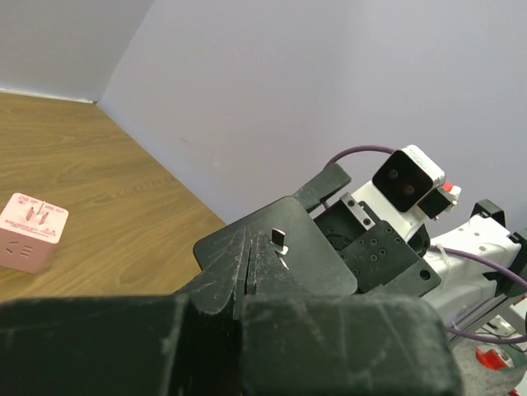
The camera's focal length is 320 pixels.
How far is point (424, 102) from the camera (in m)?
0.667
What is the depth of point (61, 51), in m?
0.669
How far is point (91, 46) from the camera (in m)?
0.720
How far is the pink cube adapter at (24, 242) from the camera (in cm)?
35.1
